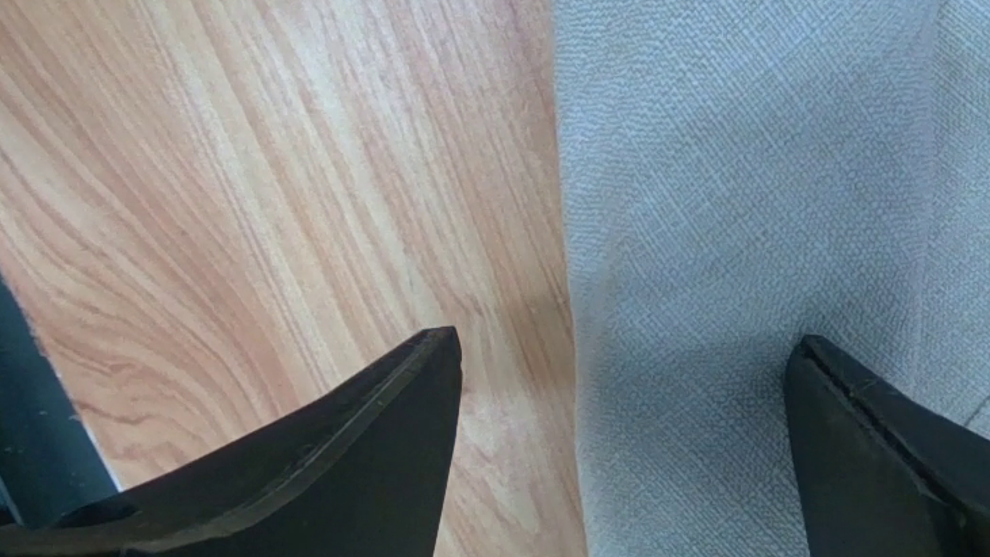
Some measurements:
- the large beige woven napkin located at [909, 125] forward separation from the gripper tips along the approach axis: 30 millimeters
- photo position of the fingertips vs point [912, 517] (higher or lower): higher
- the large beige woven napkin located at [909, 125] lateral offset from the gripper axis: right: 49 millimeters
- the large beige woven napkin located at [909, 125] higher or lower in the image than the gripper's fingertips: higher
